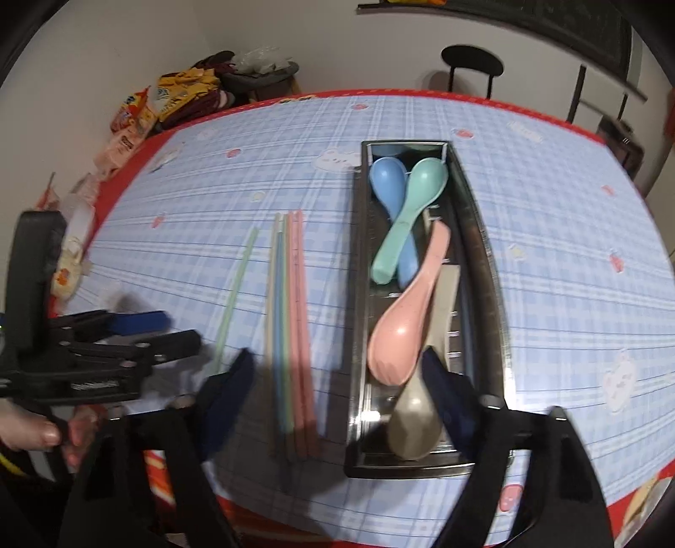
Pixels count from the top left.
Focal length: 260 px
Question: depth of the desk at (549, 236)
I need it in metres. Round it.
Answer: 0.20 m

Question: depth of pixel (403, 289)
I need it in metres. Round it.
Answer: 0.19 m

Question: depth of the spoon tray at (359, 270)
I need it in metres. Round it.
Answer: 0.17 m

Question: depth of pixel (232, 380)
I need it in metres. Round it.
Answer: 0.09 m

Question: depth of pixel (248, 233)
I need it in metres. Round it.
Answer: 0.26 m

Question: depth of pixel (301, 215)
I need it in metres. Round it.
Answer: 0.26 m

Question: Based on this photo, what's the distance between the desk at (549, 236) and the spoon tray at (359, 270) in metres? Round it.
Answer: 0.21 m

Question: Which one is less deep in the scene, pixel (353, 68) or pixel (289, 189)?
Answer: Pixel (289, 189)

